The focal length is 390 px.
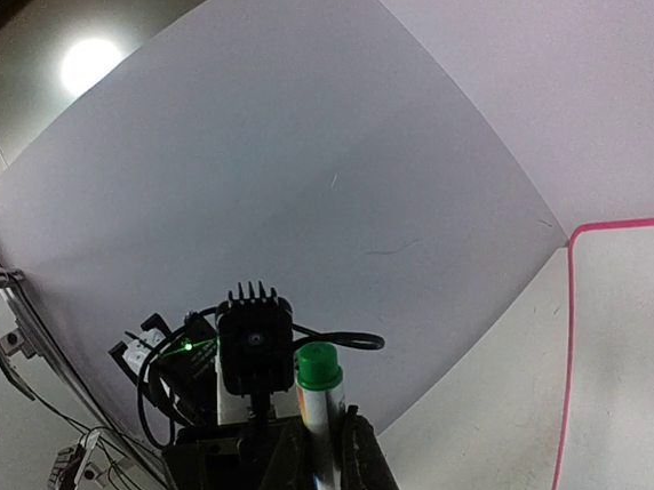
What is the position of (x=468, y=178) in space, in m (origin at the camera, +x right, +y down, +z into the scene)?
(0.313, -0.146, 0.830)

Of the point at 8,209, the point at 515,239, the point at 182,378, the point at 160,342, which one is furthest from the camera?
the point at 515,239

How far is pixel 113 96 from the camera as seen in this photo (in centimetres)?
69.6

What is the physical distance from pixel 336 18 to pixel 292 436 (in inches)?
35.70

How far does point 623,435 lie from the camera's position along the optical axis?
226mm

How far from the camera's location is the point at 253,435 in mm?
191

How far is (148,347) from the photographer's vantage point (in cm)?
44.4

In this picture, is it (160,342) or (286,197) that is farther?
(286,197)

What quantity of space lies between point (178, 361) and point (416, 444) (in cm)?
53.7

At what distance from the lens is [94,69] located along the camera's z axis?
3.320 feet

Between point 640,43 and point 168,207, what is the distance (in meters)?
0.848

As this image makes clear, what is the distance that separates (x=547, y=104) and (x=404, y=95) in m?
0.311

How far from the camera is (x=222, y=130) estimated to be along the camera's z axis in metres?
0.741

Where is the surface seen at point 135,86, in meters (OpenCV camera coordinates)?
(-0.395, -0.327, 0.705)

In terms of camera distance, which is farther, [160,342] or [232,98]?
[232,98]

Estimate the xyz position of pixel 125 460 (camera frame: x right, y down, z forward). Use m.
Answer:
(-0.416, 0.450, 0.662)

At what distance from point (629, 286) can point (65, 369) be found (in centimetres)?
86.3

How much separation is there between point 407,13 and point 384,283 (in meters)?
0.605

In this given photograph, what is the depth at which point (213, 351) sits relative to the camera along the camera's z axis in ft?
0.858

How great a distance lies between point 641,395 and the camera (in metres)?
0.213

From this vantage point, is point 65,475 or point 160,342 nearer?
point 160,342

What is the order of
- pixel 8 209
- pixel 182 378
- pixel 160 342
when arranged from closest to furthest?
1. pixel 182 378
2. pixel 160 342
3. pixel 8 209

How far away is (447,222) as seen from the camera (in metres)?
0.817
